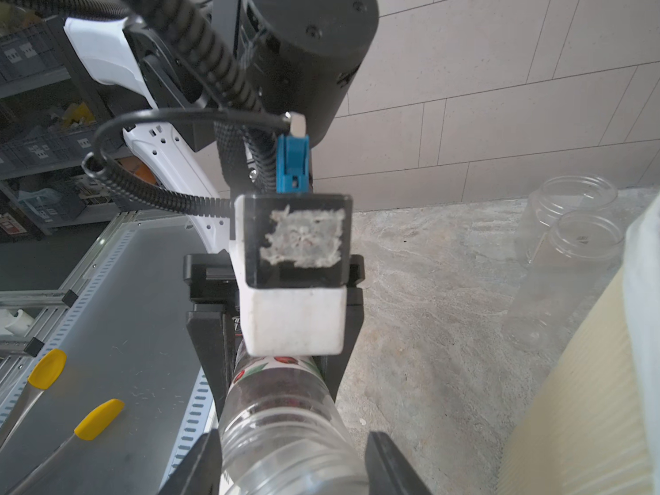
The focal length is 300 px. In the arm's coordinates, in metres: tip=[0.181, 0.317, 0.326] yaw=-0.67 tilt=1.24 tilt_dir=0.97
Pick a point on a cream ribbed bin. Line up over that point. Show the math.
Cream ribbed bin: at (570, 431)
Spot straight below the gripper: (293, 447)
Gap right in the image ≈ 0.149 m
Gap up in the image ≈ 0.035 m
Image right, in the arm's axes = (cos(yaw), sin(yaw)) = (cos(-0.67), sin(-0.67)) = (0.784, -0.621)
Image up, in the arm's axes = (-sin(yaw), cos(yaw)) = (0.621, 0.784)
Move = gap right * image right + gap up * image up = 0.149 * (0.784, -0.621) + 0.035 * (0.621, 0.784) = (0.139, -0.065) m
Goal = tip + move = (0.181, 0.317) + (0.139, -0.065) = (0.320, 0.252) m
Distance to move = sqrt(0.139^2 + (-0.065)^2) = 0.153 m
Lined up before the move (within 0.02 m)? 0.153 >= 0.02, so no
